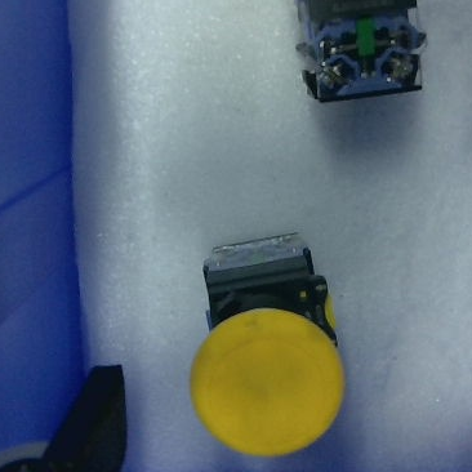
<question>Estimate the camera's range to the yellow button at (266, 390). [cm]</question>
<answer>around 14.6 centimeters</answer>
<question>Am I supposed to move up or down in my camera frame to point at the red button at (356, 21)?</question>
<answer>up</answer>
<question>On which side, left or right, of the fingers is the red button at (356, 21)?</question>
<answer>right</answer>
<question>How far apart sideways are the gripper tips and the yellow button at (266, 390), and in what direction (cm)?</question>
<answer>1.0 centimeters left</answer>
